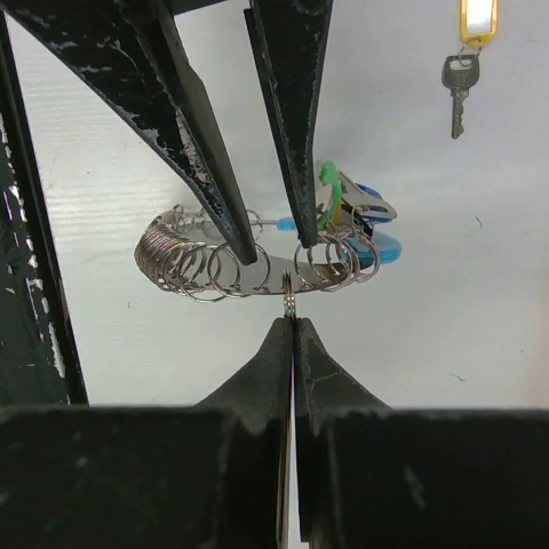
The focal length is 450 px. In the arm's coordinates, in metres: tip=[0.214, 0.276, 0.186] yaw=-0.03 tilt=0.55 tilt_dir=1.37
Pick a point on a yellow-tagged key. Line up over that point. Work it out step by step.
Yellow-tagged key: at (474, 17)
Going straight down, the gripper lands at: (269, 214)
Error right in the image ~ 0.130 m
Error up in the image ~ 0.124 m
Image right, in the arm's axes = (cos(yaw), sin(yaw)) = (cos(-0.03), sin(-0.03)) = (1.000, -0.030)
Image up, in the arm's axes = (-sin(yaw), cos(yaw)) = (0.030, 1.000)
Move = error right * image right + error up * image up = 0.130 * (1.000, -0.030) + 0.124 * (0.030, 1.000) = (0.134, 0.120) m
Goal = tip + move = (0.214, 0.276) + (0.134, 0.120) = (0.348, 0.396) m
Distance to move = sqrt(0.134**2 + 0.120**2) = 0.180 m
Lined up before moving (within 0.02 m)? 0.180 >= 0.02, so no
